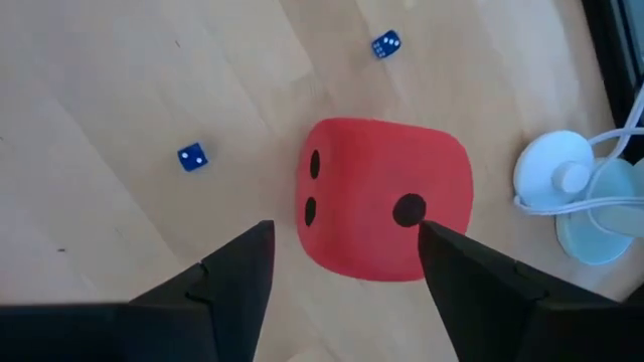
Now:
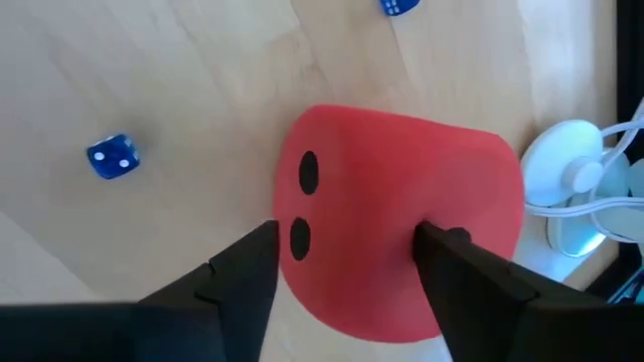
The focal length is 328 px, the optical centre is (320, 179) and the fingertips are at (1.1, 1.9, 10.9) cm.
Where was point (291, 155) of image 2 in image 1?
[305, 154]
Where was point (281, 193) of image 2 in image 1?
[300, 181]
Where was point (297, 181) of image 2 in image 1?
[308, 171]
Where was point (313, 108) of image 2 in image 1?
[323, 122]
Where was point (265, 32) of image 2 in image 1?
[289, 76]
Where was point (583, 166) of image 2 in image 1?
[569, 169]
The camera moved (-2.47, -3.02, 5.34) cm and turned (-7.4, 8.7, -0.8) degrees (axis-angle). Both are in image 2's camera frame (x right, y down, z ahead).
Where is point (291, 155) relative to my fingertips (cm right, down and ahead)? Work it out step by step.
In image 1: (305, 154)
Lens distortion: small
Corrected for the turn = (305, 154) rotated by (7.4, -8.7, 0.8) degrees = (254, 109)
Parallax in y = 109 − 155 = -46 px
Pixels from centre = 109 − 179 = -70 px
Depth = (focal length × move down − pixels from centre × move ahead) / parallax = (328 × (-3.02) − (-70) × 5.34) / (-46) = (-990.56 − (-373.8)) / (-46) = -616.76 / (-46) = 13.4 cm
Right of the camera = (x − centre x) × depth / focal length = (291 − 320) × 13.4 / 328 = -1.2 cm
Down from the camera = (y − centre y) × depth / focal length = (155 − 179) × 13.4 / 328 = -1.0 cm
From the fingertips = (right, down, depth) − fingertips = (-1.2, -1.0, 13.4) − (1.1, 1.9, 10.9) = (-2.3, -2.9, 2.5) cm
Between the fingers? no
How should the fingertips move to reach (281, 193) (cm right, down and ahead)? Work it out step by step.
In image 1: (300, 181)
Lens distortion: small
Corrected for the turn = (300, 181) rotated by (7.4, -8.7, 0.8) degrees = (249, 137)
Parallax in y = 137 − 193 = -56 px
Pixels from centre = 137 − 179 = -42 px
Depth = (focal length × move down − pixels from centre × move ahead) / parallax = (328 × (-3.02) − (-42) × 5.34) / (-56) = (-990.56 − (-224.28)) / (-56) = -766.28 / (-56) = 13.7 cm
Right of the camera = (x − centre x) × depth / focal length = (281 − 320) × 13.7 / 328 = -1.6 cm
Down from the camera = (y − centre y) × depth / focal length = (193 − 179) × 13.7 / 328 = 0.6 cm
From the fingertips = (right, down, depth) − fingertips = (-1.6, 0.6, 13.7) − (1.1, 1.9, 10.9) = (-2.7, -1.3, 2.8) cm
Between the fingers? no
